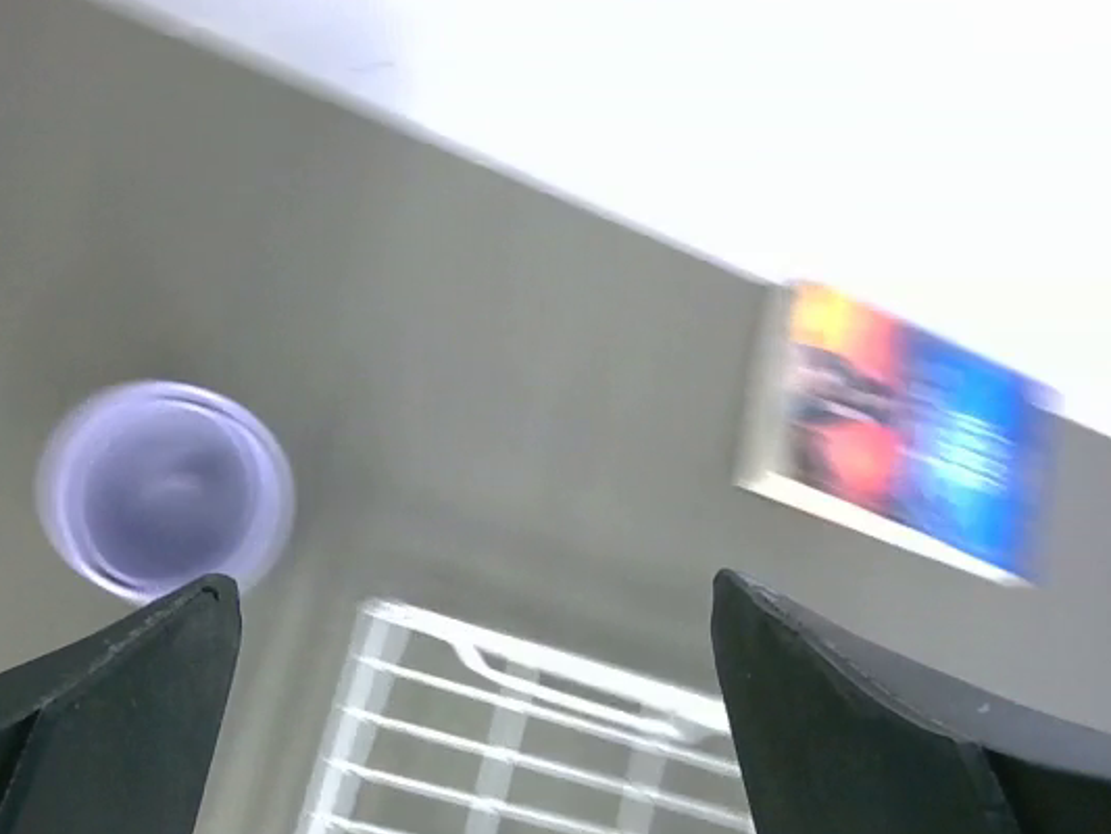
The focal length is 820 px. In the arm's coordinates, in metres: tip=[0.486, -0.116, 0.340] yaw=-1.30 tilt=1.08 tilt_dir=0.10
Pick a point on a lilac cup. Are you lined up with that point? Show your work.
Lilac cup: at (161, 484)
Spot straight below the gripper: (303, 620)
Error right in the picture ≈ -0.078 m
Error up in the picture ≈ 0.070 m
Picture right, in the arm's axes = (cos(yaw), sin(yaw)) = (cos(-1.30), sin(-1.30)) = (0.267, -0.964)
Picture up, in the arm's axes = (-sin(yaw), cos(yaw)) = (0.964, 0.267)
Move = error right * picture right + error up * picture up = -0.078 * (0.267, -0.964) + 0.070 * (0.964, 0.267) = (0.047, 0.094) m
Target = tip + move = (0.486, -0.116) + (0.047, 0.094) = (0.533, -0.022) m
Distance to move = sqrt(0.047^2 + 0.094^2) = 0.105 m
Lined up (within 0.02 m)? 0.105 >= 0.02, so no
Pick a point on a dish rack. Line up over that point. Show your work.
Dish rack: at (574, 776)
Spot straight below the gripper: (303, 620)
Error right in the picture ≈ 0.161 m
Error up in the picture ≈ -0.089 m
Picture right, in the arm's axes = (cos(yaw), sin(yaw)) = (cos(-1.30), sin(-1.30)) = (0.267, -0.964)
Picture up, in the arm's axes = (-sin(yaw), cos(yaw)) = (0.964, 0.267)
Move = error right * picture right + error up * picture up = 0.161 * (0.267, -0.964) + (-0.089) * (0.964, 0.267) = (-0.043, -0.179) m
Target = tip + move = (0.486, -0.116) + (-0.043, -0.179) = (0.443, -0.295) m
Distance to move = sqrt((-0.043)^2 + (-0.179)^2) = 0.184 m
Lined up to begin with (within 0.02 m)? 0.184 >= 0.02, so no
